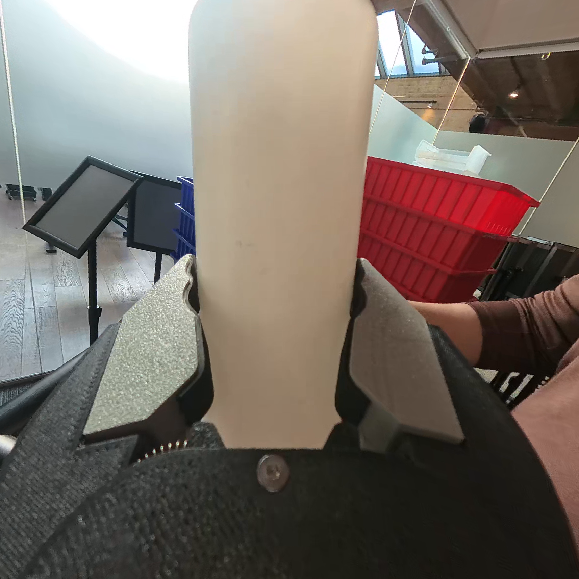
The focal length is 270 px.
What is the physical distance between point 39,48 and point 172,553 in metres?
1.398

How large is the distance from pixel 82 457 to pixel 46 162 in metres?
1.358

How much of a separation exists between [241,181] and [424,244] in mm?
682

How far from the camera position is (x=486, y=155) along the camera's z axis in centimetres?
218.8

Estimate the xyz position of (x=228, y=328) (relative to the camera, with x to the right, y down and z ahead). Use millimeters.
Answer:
(-24, 15, 106)

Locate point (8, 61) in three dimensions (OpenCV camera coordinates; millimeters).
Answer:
(-896, -727, 796)

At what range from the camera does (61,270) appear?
2.158 meters

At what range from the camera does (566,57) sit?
3324mm

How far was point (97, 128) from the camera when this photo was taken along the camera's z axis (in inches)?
39.61

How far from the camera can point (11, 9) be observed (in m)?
0.757

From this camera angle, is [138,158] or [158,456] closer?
[158,456]

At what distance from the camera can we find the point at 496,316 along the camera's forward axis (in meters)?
0.400

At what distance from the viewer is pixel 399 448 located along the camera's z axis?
64mm

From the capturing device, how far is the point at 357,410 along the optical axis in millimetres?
72

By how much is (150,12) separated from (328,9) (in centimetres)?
139.7

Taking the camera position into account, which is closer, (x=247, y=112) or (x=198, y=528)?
(x=198, y=528)

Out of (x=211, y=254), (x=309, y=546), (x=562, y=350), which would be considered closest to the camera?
(x=309, y=546)

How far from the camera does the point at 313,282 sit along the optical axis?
0.326ft

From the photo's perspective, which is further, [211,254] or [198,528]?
[211,254]

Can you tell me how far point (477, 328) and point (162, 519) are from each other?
1.595 feet

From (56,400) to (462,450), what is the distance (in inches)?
3.65

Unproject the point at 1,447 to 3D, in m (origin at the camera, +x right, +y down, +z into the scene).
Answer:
(-0.195, 0.106, 0.177)

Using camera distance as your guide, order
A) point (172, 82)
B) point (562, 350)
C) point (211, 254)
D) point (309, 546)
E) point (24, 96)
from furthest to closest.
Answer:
point (172, 82), point (24, 96), point (562, 350), point (211, 254), point (309, 546)
